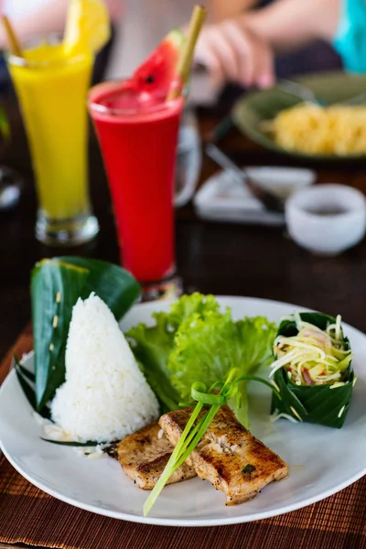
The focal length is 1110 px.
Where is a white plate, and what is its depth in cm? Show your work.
Position in the image: (242, 199)
Edges: (195, 208), (315, 178)
Apparent size = sqrt((315 - 195)^2 + (208 - 178)^2) = 124 px
True size ≈ 12.5 cm
Depth = focal length * true size / apparent size = 1110 * 12.5 / 124 = 111.9 cm
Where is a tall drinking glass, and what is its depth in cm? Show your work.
Position in the image: (140, 177)
Edges: (127, 81), (156, 296)
Apparent size = sqrt((156 - 127)^2 + (296 - 81)^2) = 217 px
True size ≈ 18.4 cm
Depth = focal length * true size / apparent size = 1110 * 18.4 / 217 = 94.1 cm
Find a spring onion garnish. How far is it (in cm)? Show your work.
Position in the image: (200, 425)
Edges: (144, 514), (235, 370)
Apparent size = sqrt((235 - 144)^2 + (514 - 370)^2) = 170 px
True size ≈ 11.4 cm
Depth = focal length * true size / apparent size = 1110 * 11.4 / 170 = 74.4 cm
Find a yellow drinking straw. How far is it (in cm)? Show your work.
Position in the image: (188, 49)
Edges: (172, 99), (202, 5)
Apparent size = sqrt((202 - 172)^2 + (99 - 5)^2) = 99 px
True size ≈ 7.8 cm
Depth = focal length * true size / apparent size = 1110 * 7.8 / 99 = 87.5 cm
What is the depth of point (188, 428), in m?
0.729
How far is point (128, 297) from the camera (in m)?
0.866
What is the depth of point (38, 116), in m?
1.048
